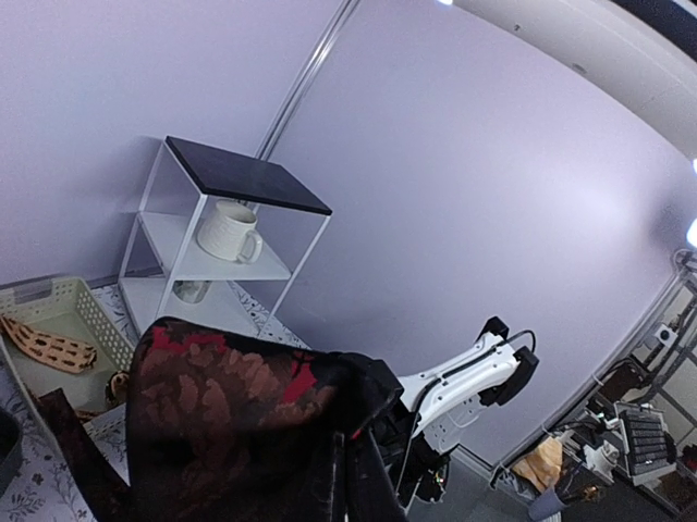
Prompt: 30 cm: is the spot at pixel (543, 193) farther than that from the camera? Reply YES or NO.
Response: YES.

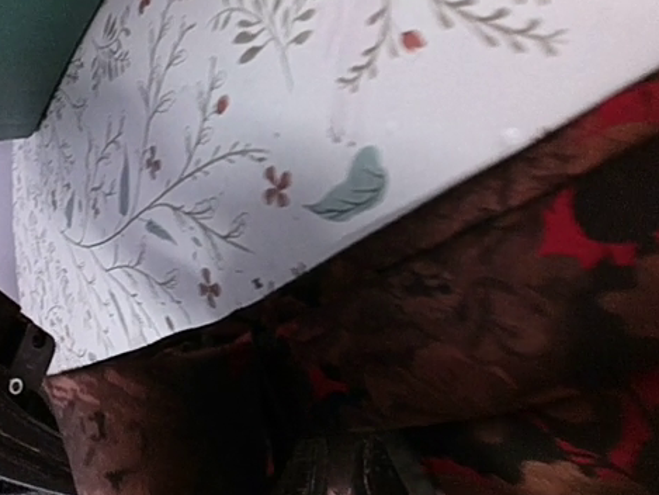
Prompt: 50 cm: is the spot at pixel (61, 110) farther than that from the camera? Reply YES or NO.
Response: NO.

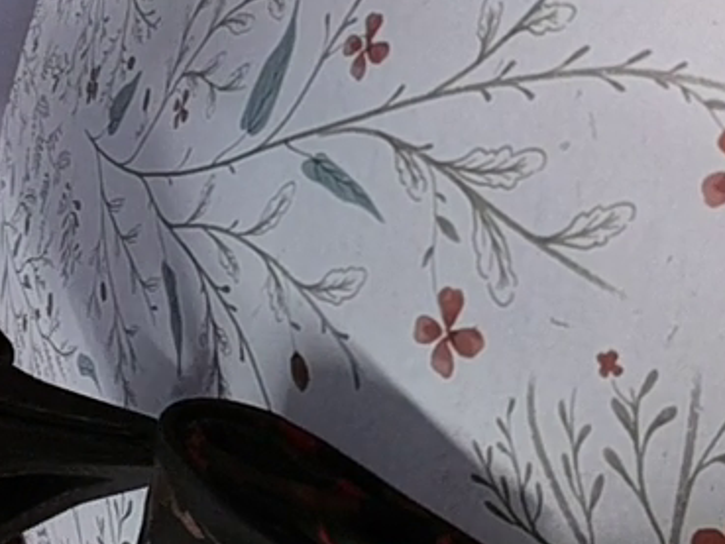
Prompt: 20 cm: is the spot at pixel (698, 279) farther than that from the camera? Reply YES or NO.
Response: NO.

